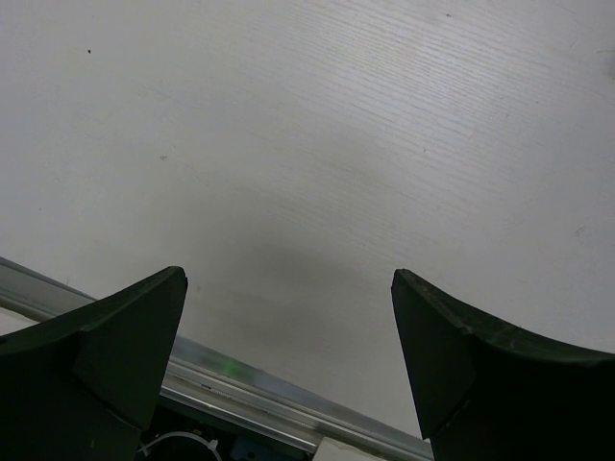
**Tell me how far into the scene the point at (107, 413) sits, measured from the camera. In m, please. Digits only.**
0.093

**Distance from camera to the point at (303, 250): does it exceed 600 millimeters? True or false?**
false

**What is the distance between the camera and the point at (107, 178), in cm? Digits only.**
28.9

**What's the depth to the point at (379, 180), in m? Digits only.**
0.266

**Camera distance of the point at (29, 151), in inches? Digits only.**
11.5

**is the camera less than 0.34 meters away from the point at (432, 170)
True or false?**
true

